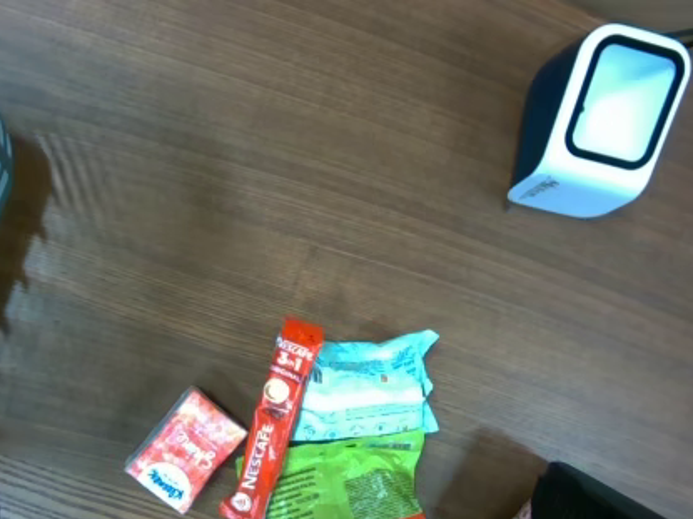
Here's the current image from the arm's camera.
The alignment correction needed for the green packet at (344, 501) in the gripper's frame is 5.7 cm right and 23.9 cm down.
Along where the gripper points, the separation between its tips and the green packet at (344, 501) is 22.6 cm.
